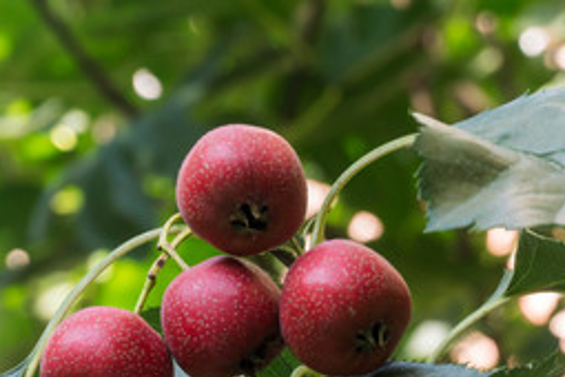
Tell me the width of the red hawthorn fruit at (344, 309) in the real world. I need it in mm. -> 18
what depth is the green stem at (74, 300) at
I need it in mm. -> 244
